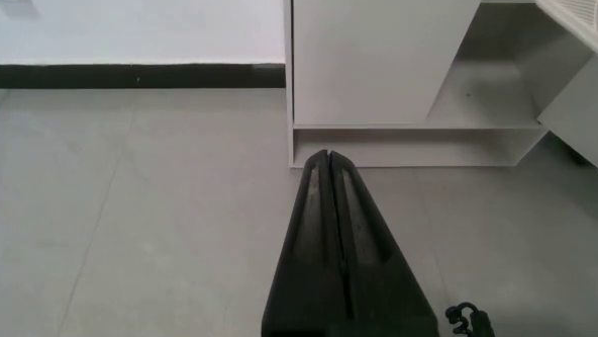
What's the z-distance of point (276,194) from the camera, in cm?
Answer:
It's roughly 60.7cm from the lens.
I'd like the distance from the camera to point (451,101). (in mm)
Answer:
That's 567mm.
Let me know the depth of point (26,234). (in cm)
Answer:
I'd say 55.2cm.
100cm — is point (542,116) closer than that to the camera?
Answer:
Yep.
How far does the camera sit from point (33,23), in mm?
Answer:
Depth: 627mm.
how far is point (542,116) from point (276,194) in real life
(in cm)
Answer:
It's about 46.7cm.
